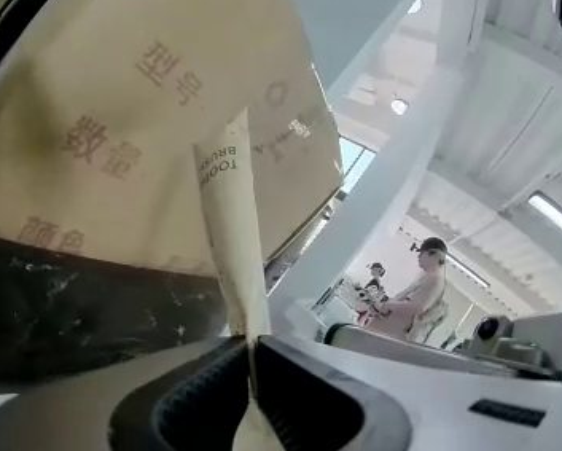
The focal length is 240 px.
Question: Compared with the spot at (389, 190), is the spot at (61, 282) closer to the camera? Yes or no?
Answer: Yes

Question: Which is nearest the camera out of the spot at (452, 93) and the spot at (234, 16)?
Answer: The spot at (234, 16)

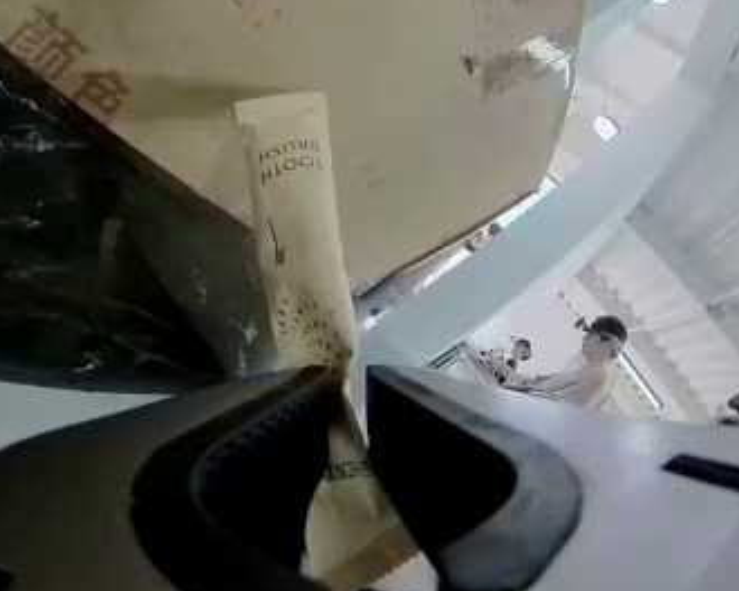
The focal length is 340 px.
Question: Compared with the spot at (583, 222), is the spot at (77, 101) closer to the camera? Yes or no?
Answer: Yes

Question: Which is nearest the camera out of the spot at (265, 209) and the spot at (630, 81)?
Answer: The spot at (265, 209)

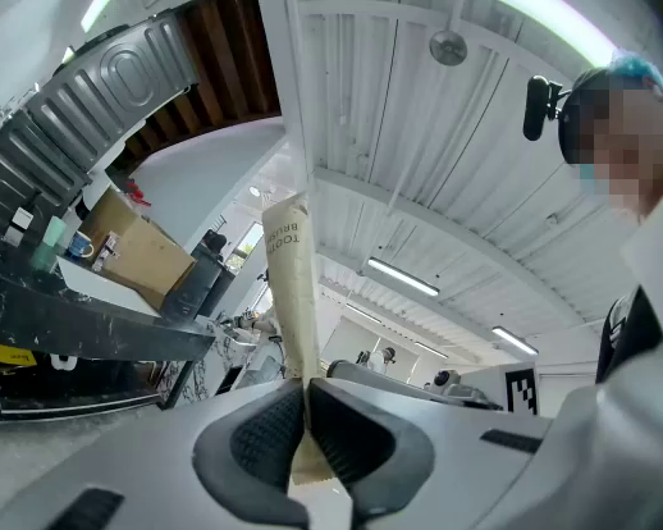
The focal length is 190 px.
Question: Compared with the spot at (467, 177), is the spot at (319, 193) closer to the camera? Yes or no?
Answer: No

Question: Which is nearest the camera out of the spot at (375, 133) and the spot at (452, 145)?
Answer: The spot at (452, 145)

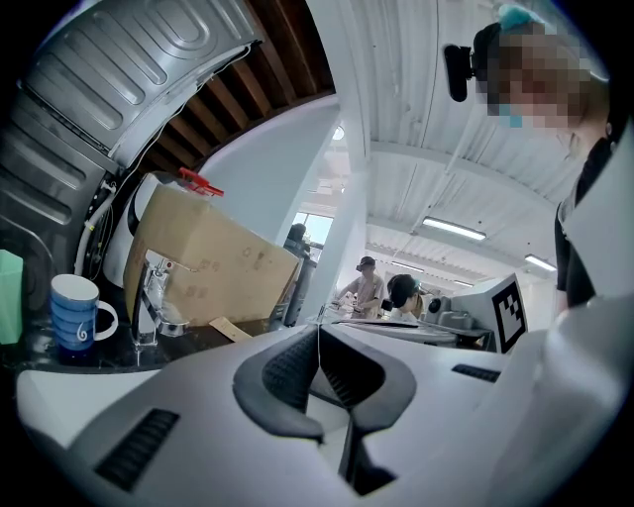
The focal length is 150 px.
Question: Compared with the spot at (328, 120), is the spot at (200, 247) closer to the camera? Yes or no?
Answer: Yes

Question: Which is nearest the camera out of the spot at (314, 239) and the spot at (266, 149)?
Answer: The spot at (266, 149)

